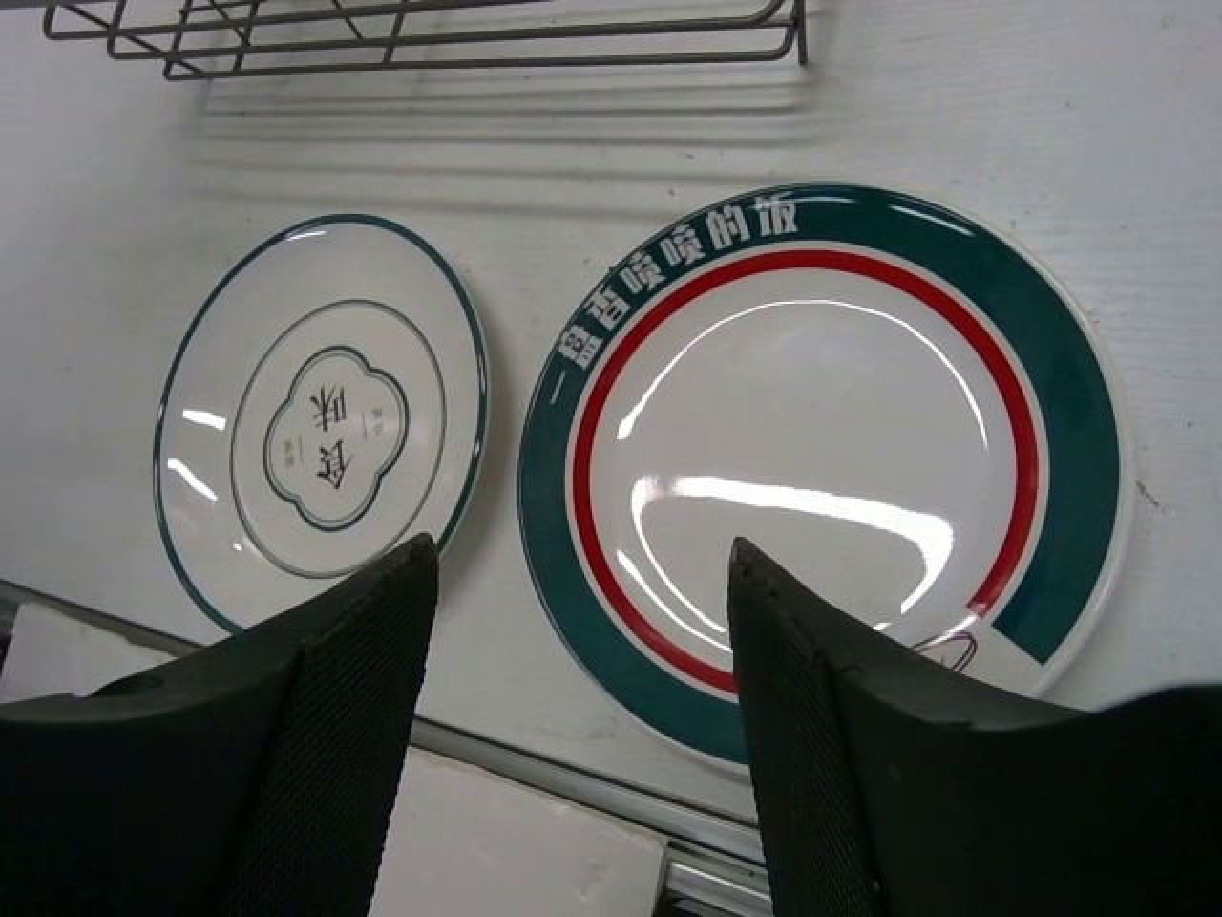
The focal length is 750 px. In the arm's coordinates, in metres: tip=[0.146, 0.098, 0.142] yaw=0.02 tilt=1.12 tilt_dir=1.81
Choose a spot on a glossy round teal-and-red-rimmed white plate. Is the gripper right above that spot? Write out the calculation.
Glossy round teal-and-red-rimmed white plate: pixel (829, 373)
Spot straight below the gripper: (745, 577)
Error right in the image ~ 0.033 m
Error up in the image ~ 0.070 m
Image right, in the arm's axes = (cos(yaw), sin(yaw)) = (cos(0.02), sin(0.02)) = (1.000, 0.020)
Image up, in the arm's axes = (-sin(yaw), cos(yaw)) = (-0.020, 1.000)
Move = error right * image right + error up * image up = 0.033 * (1.000, 0.020) + 0.070 * (-0.020, 1.000) = (0.032, 0.071) m
Goal = tip + move = (0.146, 0.098) + (0.032, 0.071) = (0.178, 0.169) m
Distance to move = sqrt(0.032**2 + 0.071**2) = 0.078 m
Lined up (within 0.02 m)? 0.078 >= 0.02, so no
